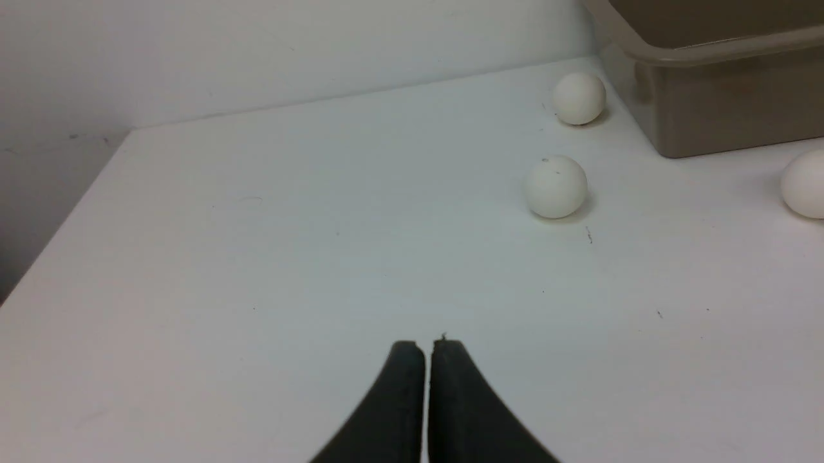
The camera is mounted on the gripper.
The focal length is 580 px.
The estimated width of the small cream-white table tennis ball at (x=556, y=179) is 0.038 meters.
